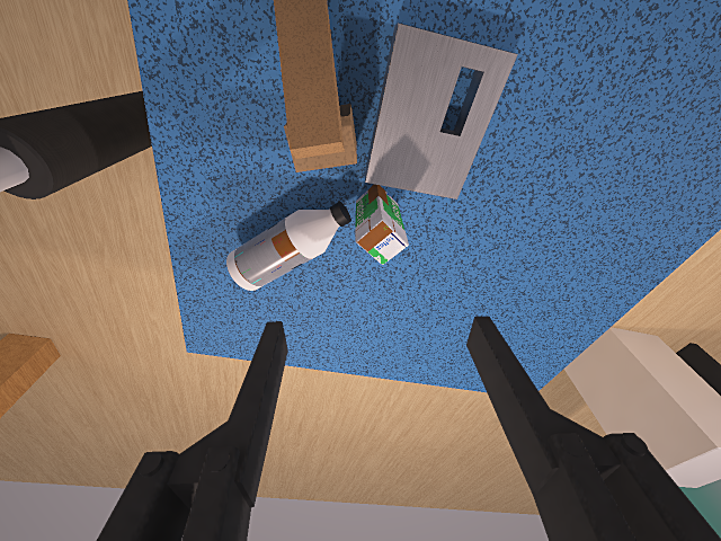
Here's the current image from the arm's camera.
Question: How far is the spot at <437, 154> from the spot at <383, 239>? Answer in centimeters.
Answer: approx. 12.2 cm

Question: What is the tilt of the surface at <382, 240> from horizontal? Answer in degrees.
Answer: approx. 0°

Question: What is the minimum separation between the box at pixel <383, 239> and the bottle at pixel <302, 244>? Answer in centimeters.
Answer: approx. 1.2 cm

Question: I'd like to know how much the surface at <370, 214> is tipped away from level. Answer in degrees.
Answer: approx. 90°

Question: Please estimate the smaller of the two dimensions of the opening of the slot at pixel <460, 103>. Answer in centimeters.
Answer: approx. 2.4 cm

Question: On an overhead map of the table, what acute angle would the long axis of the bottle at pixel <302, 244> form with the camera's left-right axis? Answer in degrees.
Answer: approx. 32°

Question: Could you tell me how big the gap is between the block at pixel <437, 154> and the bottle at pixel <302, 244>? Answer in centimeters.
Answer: approx. 4.1 cm

